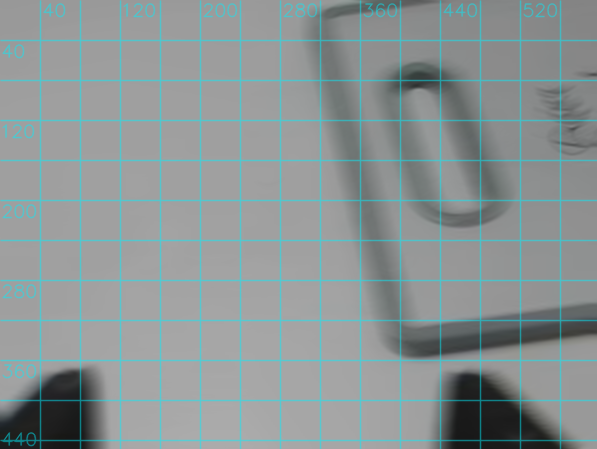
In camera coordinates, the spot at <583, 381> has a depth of 375mm.
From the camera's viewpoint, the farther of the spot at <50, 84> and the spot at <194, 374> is the spot at <50, 84>.
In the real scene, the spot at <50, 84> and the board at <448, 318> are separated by 257mm, point to point.
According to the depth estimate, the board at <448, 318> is 385mm from the camera.
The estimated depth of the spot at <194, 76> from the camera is 494mm.
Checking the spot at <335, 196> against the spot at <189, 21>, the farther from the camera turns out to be the spot at <189, 21>.
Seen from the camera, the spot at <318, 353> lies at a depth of 385mm.
